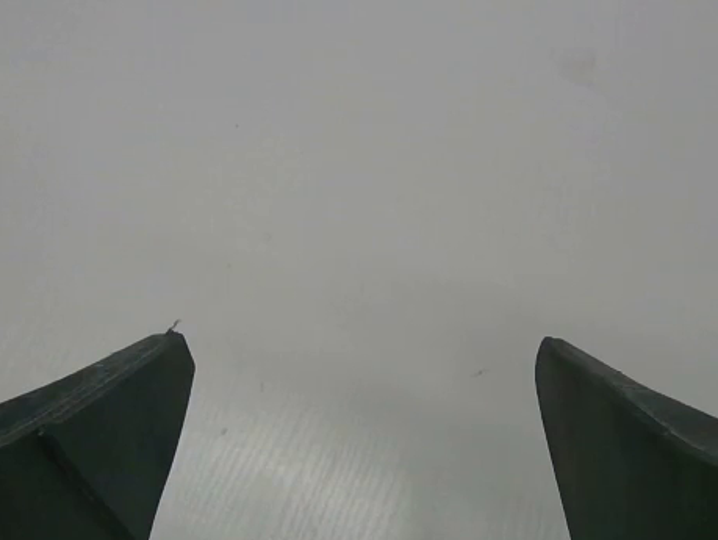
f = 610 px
What's the depth of the spot at pixel column 515, row 235 in this frame?
A. 31.2 cm B. 53.6 cm
Answer: A
What's the depth of the spot at pixel column 312, row 248 in this frame?
A. 30.7 cm B. 65.3 cm
Answer: A
What's the depth of the spot at pixel column 413, row 382 in this frame?
A. 87.0 cm B. 49.1 cm C. 27.7 cm D. 15.6 cm
Answer: C
What's the depth of the spot at pixel column 696, row 450 in this frame?
A. 3.8 cm B. 1.0 cm C. 7.7 cm D. 1.9 cm
Answer: C
What's the depth of the spot at pixel column 620, row 201 in this frame?
A. 20.3 cm B. 51.7 cm C. 32.4 cm D. 12.7 cm
Answer: C
What's the depth of the spot at pixel column 313, row 176 in this frame?
A. 58.7 cm B. 32.6 cm
Answer: B
Checking: how far is the spot at pixel column 94, row 201 from my camera right now?
A. 31.7 cm B. 60.5 cm
Answer: A
